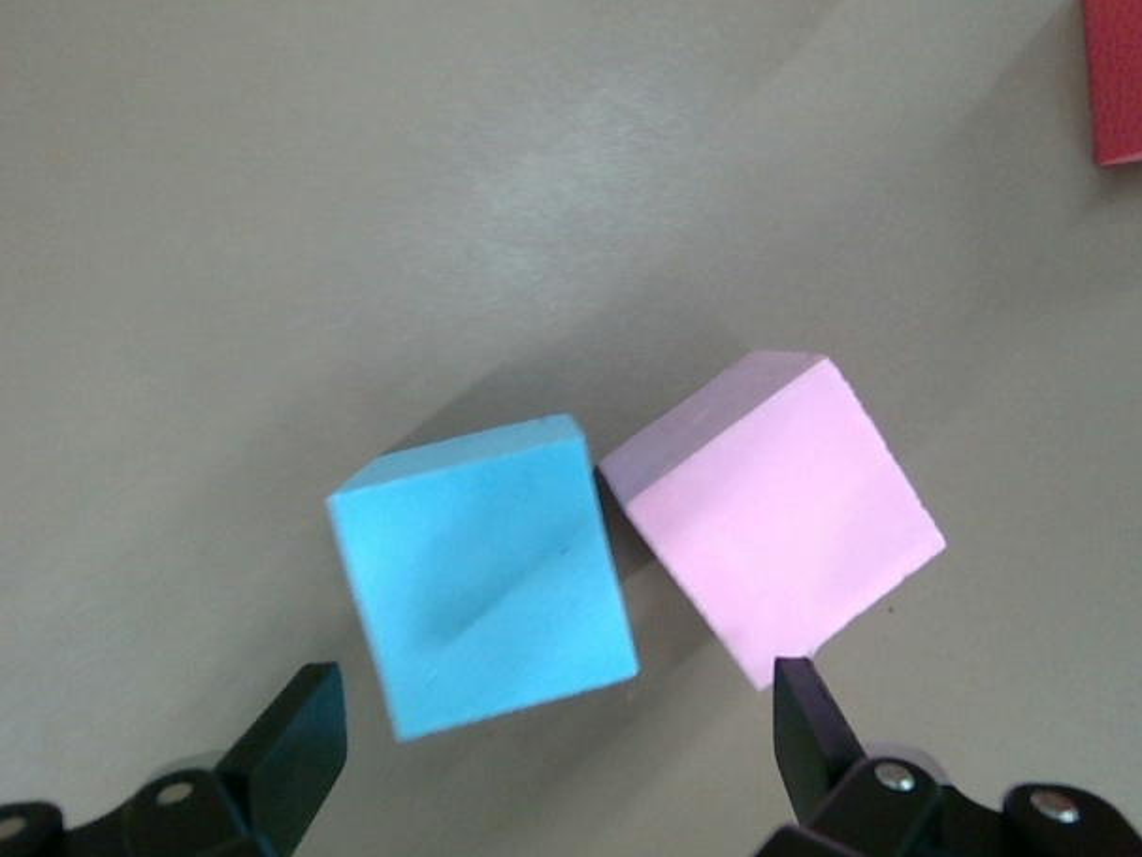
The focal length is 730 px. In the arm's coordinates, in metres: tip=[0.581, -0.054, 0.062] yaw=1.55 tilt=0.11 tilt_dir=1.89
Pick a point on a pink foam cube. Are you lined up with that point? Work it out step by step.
Pink foam cube: at (779, 518)
Spot straight below the gripper: (558, 662)
Gap right in the image ≈ 0.052 m
Gap up in the image ≈ 0.032 m
Image right, in the arm's axes = (cos(yaw), sin(yaw)) = (cos(1.55), sin(1.55)) = (0.021, 1.000)
Image up, in the arm's axes = (-sin(yaw), cos(yaw)) = (-1.000, 0.021)
Move = gap right × image right + gap up × image up = 0.052 × (0.021, 1.000) + 0.032 × (-1.000, 0.021) = (-0.031, 0.053) m
New position = tip + move = (0.581, -0.054) + (-0.031, 0.053) = (0.550, -0.001) m
Length of the move = √((-0.031)² + 0.053²) = 0.061 m
Lined up (within 0.02 m)? 0.061 ≥ 0.02, so no
